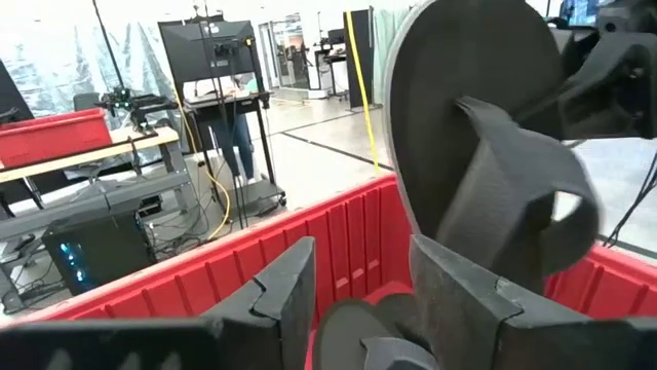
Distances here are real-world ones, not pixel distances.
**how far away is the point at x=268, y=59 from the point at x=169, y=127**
about 3.94 meters

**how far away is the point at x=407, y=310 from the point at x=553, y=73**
about 0.35 meters

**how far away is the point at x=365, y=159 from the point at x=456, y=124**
about 3.41 meters

